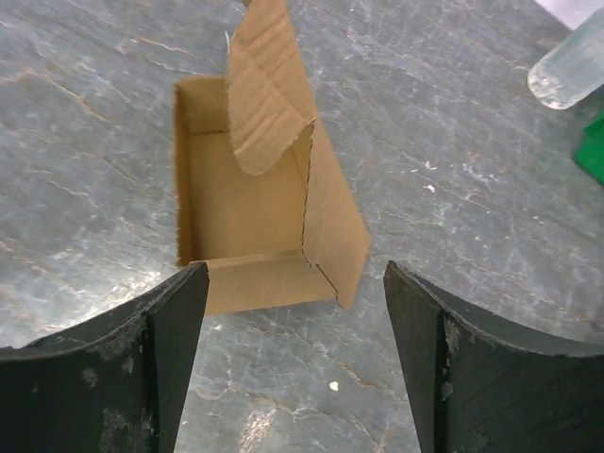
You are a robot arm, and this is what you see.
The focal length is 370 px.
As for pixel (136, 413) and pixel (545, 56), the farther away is pixel (545, 56).
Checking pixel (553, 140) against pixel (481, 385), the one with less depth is pixel (481, 385).
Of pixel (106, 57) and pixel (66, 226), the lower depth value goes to pixel (66, 226).
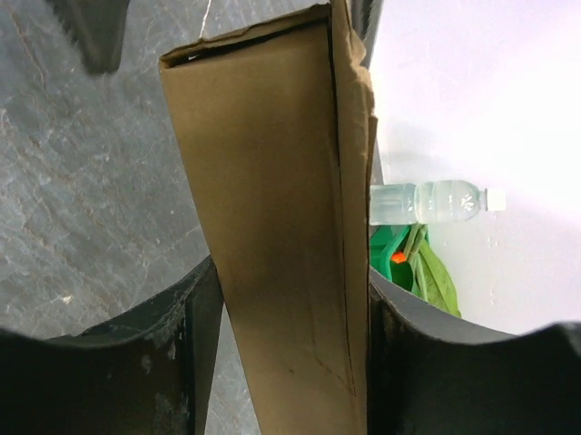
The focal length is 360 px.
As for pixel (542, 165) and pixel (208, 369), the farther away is pixel (542, 165).
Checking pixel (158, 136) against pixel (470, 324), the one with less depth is pixel (470, 324).
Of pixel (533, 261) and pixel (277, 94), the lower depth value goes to pixel (277, 94).
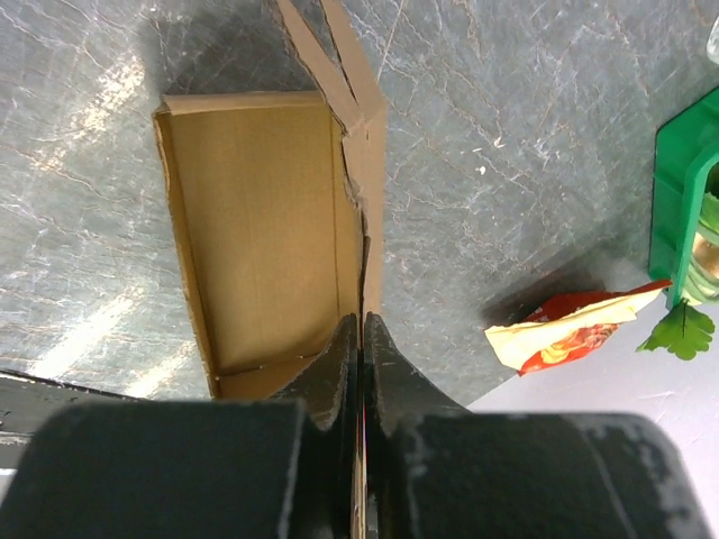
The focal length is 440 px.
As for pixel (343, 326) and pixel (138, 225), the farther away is pixel (138, 225).
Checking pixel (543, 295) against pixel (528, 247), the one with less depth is pixel (528, 247).
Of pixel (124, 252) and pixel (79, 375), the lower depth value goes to pixel (124, 252).
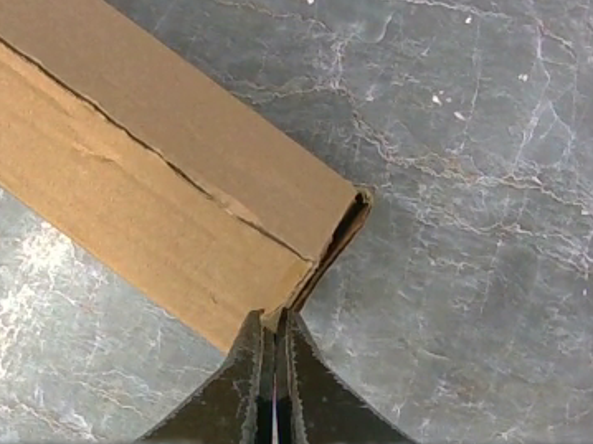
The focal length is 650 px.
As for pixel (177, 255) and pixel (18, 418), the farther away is pixel (18, 418).
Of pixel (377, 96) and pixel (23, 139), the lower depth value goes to pixel (23, 139).
